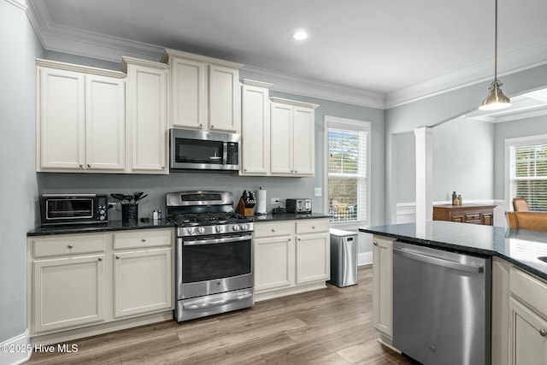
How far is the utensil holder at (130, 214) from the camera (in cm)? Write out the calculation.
Opposite edges: (129, 203), (129, 222)
Actual size ~ 20.1 cm
Apparent size = 222 - 203 = 19 px
Focal length ~ 310 px
Depth = focal length * actual size / apparent size = 310 * 20.1 / 19 = 327.9 cm
